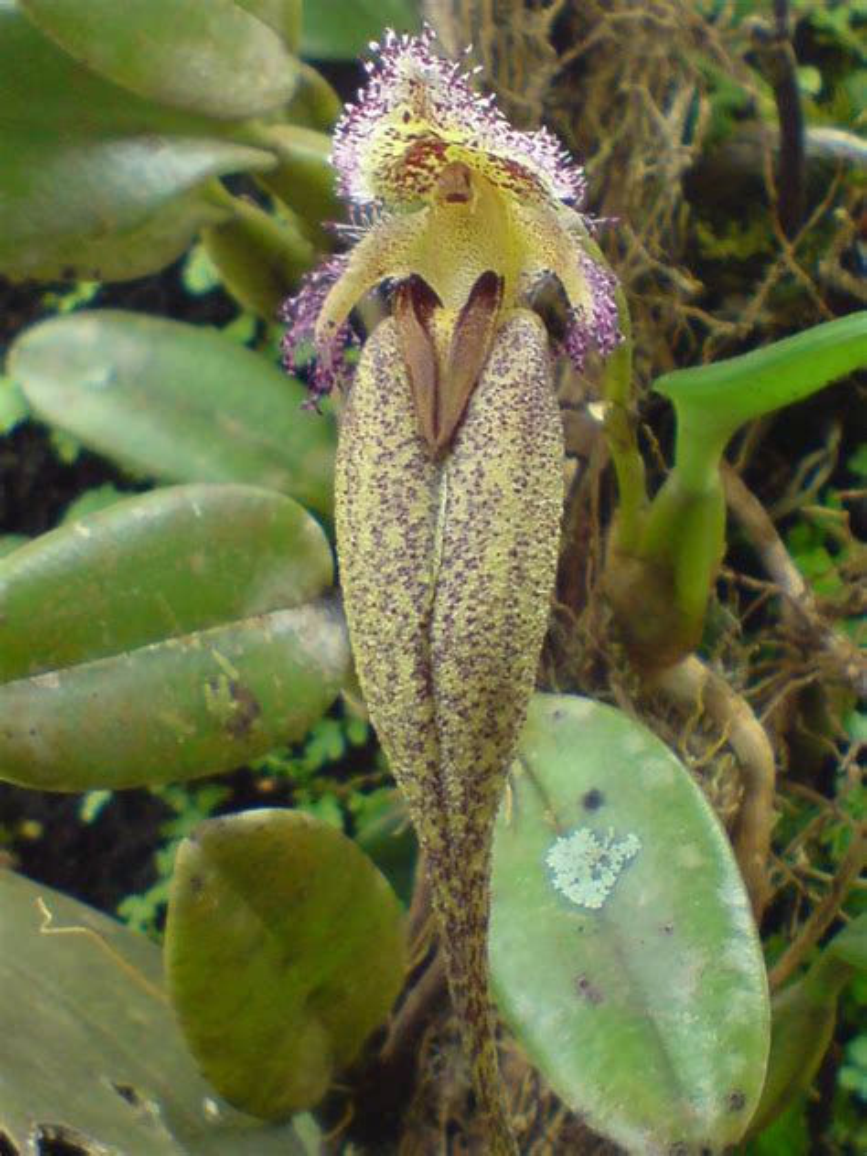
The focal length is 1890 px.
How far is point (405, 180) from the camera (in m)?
0.205
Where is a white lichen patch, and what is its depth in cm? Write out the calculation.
Location: (589, 864)
Edges: (555, 886), (637, 836)
Apparent size = sqrt((637 - 555)^2 + (886 - 836)^2) = 96 px
Physical size ≈ 1.1 cm
Depth = focal length * physical size / apparent size = 1890 * 1.1 / 96 = 21.7 cm
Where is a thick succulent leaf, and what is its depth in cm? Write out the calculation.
Location: (626, 933)
Edges: (560, 695), (685, 1153)
Apparent size = sqrt((685 - 560)^2 + (1153 - 695)^2) = 475 px
Physical size ≈ 5.2 cm
Depth = focal length * physical size / apparent size = 1890 * 5.2 / 475 = 20.7 cm
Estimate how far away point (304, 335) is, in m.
0.210
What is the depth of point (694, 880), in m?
0.210
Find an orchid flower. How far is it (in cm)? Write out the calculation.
Location: (450, 467)
Edges: (432, 37), (496, 1153)
Apparent size = sqrt((496 - 432)^2 + (1153 - 37)^2) = 1118 px
Physical size ≈ 11.0 cm
Depth = focal length * physical size / apparent size = 1890 * 11.0 / 1118 = 18.6 cm
